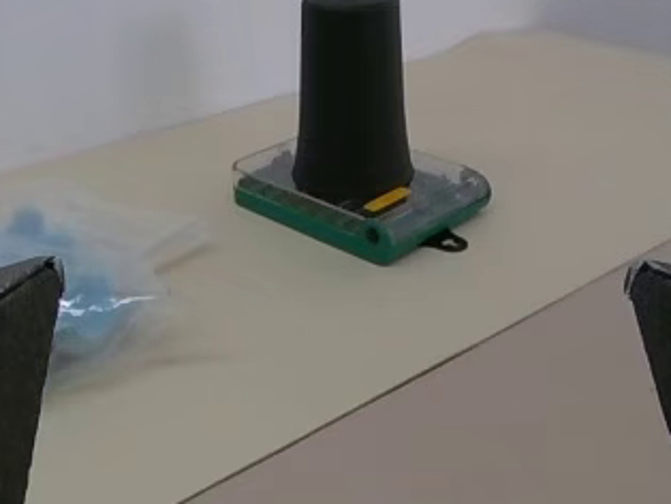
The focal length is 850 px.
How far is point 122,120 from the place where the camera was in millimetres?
689

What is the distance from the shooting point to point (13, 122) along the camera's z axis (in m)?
0.628

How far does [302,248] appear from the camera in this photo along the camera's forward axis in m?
0.540

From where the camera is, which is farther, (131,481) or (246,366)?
(246,366)

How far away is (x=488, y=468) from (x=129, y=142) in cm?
44.8

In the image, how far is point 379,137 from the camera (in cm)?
53.9

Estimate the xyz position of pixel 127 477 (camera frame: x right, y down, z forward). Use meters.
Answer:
(-0.090, 0.096, 0.360)

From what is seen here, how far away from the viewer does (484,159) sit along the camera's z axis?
664 mm

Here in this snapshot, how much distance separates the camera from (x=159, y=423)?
0.390 meters

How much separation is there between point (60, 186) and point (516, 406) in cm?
38.1

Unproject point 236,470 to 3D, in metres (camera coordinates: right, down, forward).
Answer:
(-0.043, 0.094, 0.364)

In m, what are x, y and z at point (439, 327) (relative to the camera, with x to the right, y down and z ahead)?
(0.054, 0.040, 0.460)

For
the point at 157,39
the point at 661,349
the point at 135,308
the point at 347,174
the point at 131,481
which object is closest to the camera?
the point at 661,349

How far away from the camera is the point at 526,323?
18.19 inches

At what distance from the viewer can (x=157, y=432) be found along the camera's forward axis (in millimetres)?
386

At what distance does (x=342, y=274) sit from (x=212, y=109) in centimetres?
29.5

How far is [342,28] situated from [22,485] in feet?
1.496

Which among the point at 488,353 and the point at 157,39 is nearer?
the point at 488,353

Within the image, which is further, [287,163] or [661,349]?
[287,163]

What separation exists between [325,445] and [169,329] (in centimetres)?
12.4

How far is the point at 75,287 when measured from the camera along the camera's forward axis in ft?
1.377

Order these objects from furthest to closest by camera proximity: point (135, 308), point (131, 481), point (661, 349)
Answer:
point (135, 308)
point (131, 481)
point (661, 349)

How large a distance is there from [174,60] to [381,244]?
0.970 feet
